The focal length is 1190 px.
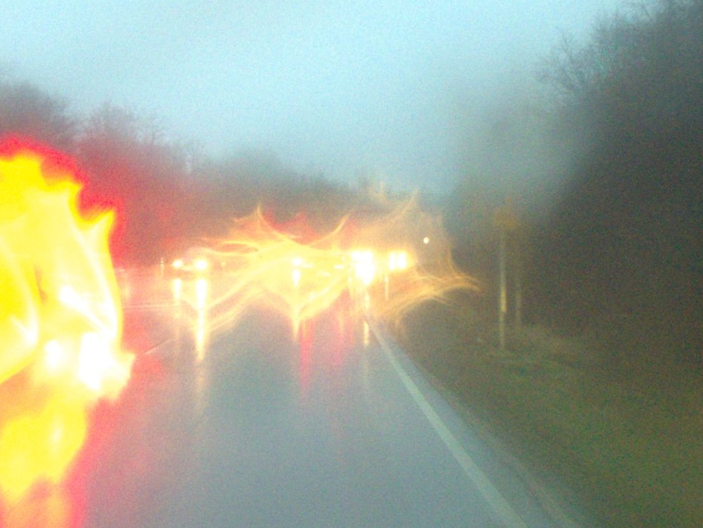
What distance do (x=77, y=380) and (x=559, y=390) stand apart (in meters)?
7.16

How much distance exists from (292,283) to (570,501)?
3382 cm

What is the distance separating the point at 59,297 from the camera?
17428mm

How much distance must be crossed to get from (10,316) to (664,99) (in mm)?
10831

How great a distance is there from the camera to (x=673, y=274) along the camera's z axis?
2134 centimetres

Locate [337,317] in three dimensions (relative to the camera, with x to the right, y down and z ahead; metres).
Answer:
(-0.52, 1.77, 41.61)

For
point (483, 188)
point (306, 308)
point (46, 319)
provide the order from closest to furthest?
point (46, 319)
point (483, 188)
point (306, 308)

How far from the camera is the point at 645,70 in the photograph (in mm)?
23644

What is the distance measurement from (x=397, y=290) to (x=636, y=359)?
23178 millimetres

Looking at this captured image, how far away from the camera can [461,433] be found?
34.3 ft

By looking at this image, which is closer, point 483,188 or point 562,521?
point 562,521

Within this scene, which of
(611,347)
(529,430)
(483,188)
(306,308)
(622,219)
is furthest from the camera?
(306,308)

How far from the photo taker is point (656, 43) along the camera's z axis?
85.2ft

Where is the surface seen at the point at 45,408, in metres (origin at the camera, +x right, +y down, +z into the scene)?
(-4.49, 2.02, 17.37)

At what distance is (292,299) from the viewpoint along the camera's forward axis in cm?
4158

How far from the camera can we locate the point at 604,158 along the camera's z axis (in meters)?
26.8

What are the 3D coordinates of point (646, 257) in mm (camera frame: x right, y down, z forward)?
(5458, -110, 22292)

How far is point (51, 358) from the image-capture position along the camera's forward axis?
17.3 metres

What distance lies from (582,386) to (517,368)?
1316 millimetres

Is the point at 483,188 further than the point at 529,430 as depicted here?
Yes

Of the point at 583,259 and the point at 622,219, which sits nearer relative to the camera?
the point at 622,219

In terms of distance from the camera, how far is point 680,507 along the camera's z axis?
24.5 ft

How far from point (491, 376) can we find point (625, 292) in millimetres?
9737
